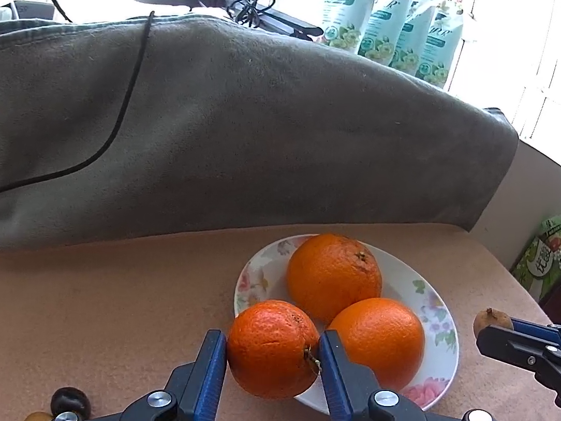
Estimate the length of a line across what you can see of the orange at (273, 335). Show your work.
True size ≈ 4.0 cm
Endpoints: (273, 300), (273, 399)
Size in pixels = 399 - 300 = 99 px
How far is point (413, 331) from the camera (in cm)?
17.2
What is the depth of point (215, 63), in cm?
19.2
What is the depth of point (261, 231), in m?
0.307
